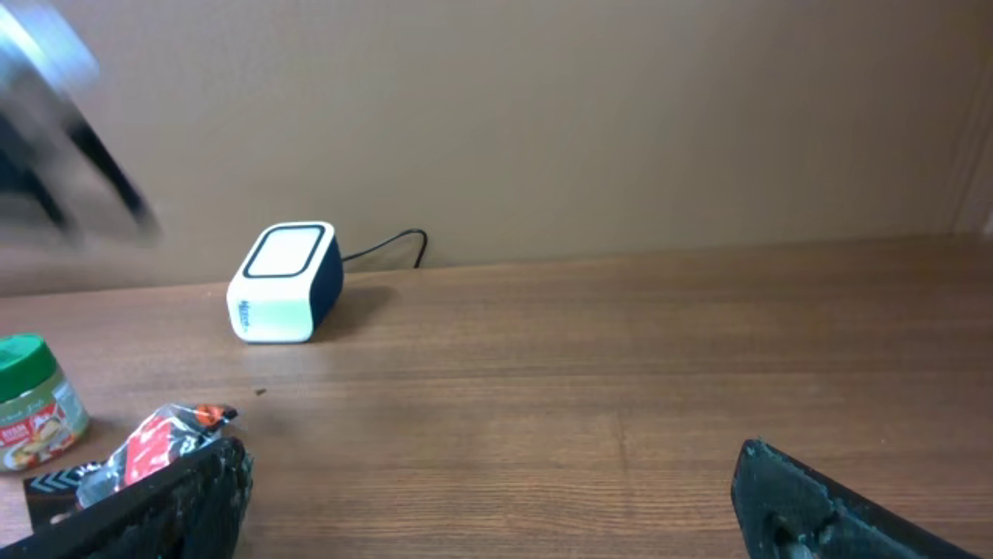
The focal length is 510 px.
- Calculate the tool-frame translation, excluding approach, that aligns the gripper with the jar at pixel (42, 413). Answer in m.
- Left by 0.336 meters and down by 0.175 meters
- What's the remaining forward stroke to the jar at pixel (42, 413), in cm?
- About 22.1 centimeters
